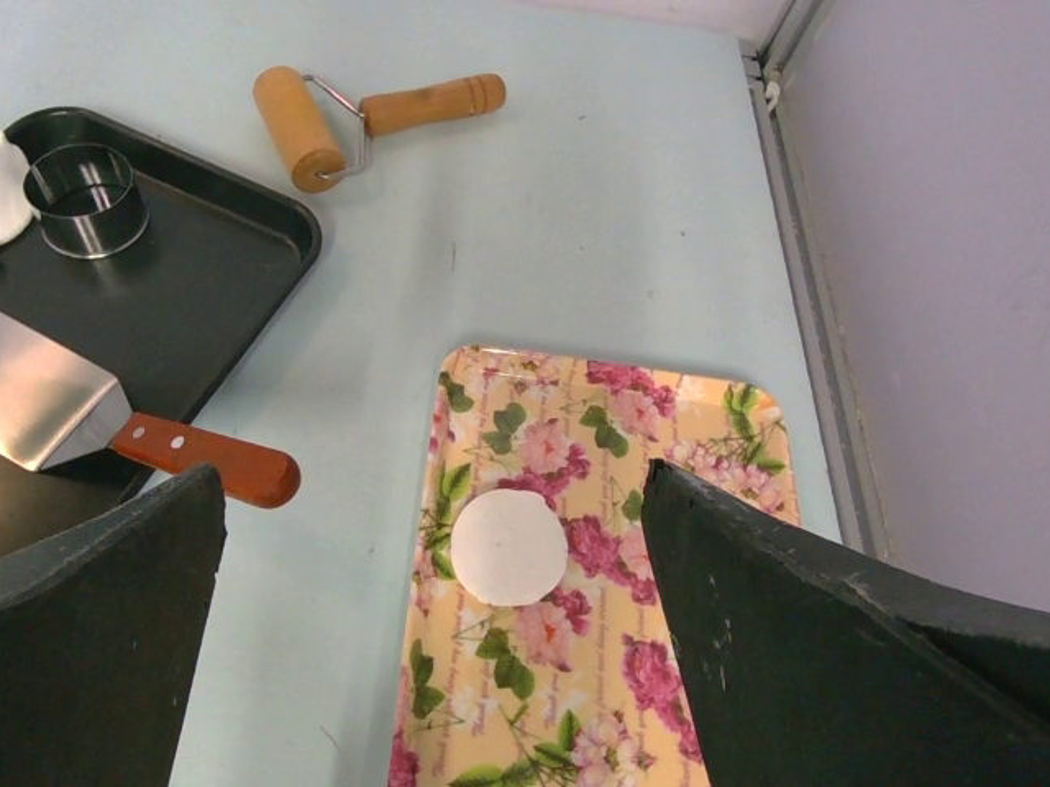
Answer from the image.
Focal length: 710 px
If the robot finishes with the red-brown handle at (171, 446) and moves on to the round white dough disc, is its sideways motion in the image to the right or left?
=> right
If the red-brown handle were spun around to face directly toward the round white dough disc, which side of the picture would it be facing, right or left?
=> right
